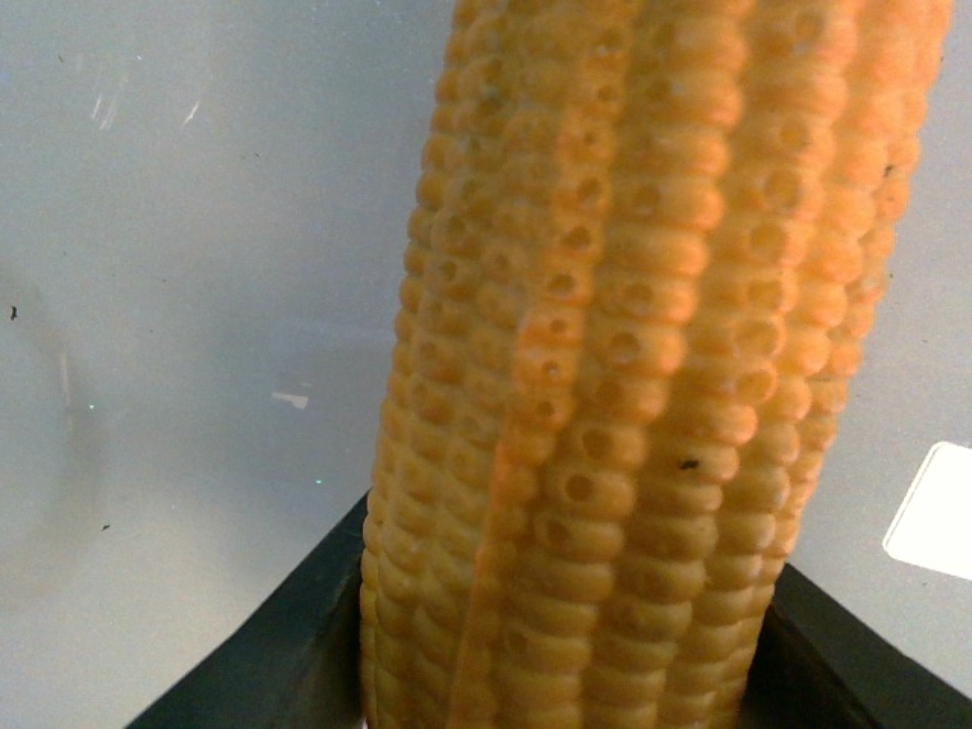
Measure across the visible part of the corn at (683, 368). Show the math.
True size ≈ 4.6 cm
Endpoints: (400, 311), (845, 401)
Size in pixels = √((845 − 400)² + (401 − 311)²) = 454 px
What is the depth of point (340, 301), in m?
0.101
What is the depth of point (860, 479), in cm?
9.9
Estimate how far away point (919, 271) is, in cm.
9.2
